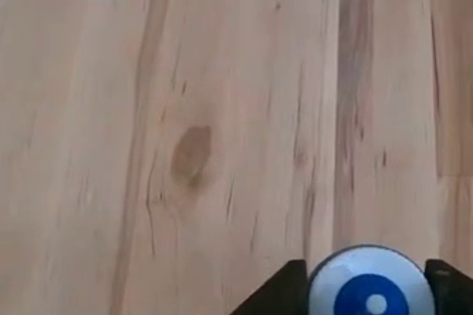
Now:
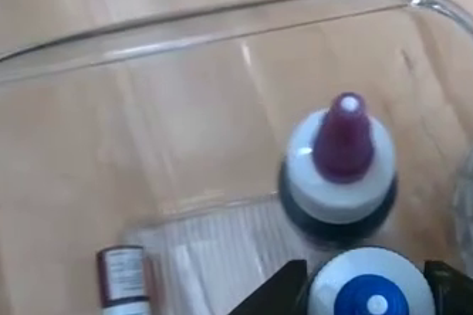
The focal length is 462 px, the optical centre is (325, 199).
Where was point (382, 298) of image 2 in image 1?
moved
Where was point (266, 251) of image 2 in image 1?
out of view
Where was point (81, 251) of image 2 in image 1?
out of view
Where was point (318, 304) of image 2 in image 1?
moved
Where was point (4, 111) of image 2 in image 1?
out of view
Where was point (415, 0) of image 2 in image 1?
out of view
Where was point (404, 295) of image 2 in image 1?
moved
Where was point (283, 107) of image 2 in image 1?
out of view
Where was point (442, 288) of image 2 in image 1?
on the gripper
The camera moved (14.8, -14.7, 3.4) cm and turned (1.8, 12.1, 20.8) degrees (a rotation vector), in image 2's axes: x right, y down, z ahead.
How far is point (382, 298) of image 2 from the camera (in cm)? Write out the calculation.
Same point in image 1: it moved, so can't triangulate
Estimated depth ≈ 8.8 cm
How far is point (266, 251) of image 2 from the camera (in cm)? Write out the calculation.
Same point in image 1: out of view, so can't triangulate
Estimated depth ≈ 20.4 cm
